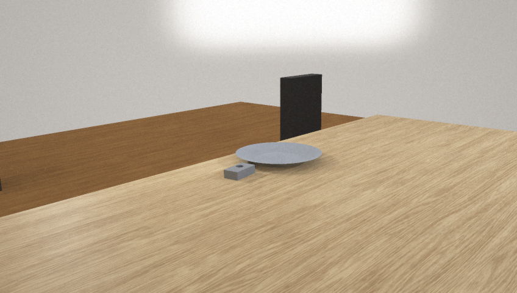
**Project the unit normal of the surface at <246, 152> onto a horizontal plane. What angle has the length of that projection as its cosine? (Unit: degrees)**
69 deg

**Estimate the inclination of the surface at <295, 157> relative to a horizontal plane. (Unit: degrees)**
1 deg

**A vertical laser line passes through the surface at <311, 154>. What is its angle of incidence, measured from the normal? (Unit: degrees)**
22 deg

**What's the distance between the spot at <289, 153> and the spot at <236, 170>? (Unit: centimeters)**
24.4 cm

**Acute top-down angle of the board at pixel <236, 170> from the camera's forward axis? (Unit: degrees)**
34 deg

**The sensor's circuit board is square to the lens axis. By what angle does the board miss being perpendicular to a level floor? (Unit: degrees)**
14 deg

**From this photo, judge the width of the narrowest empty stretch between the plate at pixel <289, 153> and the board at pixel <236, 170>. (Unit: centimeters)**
1.5 cm

